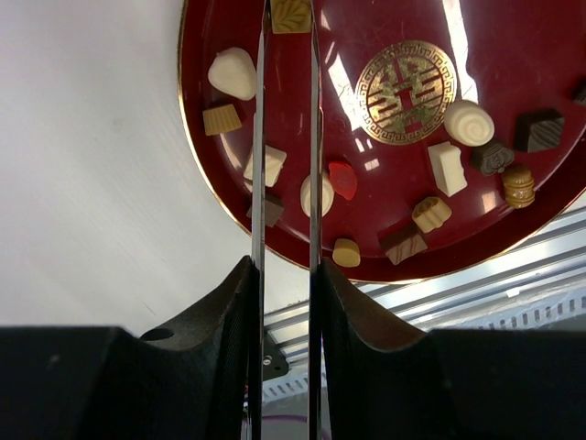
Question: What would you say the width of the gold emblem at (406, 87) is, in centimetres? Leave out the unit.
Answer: 6.8

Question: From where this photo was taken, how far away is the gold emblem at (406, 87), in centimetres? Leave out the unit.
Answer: 24.6

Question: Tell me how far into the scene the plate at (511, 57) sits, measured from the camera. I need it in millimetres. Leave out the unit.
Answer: 236

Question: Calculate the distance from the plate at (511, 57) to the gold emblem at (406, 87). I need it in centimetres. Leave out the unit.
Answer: 7.0

